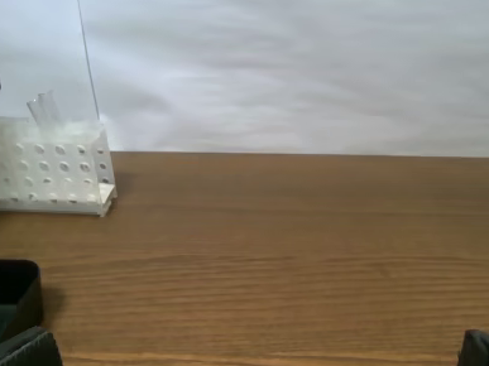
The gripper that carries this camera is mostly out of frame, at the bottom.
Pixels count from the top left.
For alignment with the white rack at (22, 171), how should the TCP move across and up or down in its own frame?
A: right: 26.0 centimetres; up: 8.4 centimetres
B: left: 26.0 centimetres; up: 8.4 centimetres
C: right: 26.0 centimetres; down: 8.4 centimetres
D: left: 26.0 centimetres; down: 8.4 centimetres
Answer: D
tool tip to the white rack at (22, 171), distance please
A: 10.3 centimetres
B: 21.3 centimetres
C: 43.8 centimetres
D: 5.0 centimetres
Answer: C
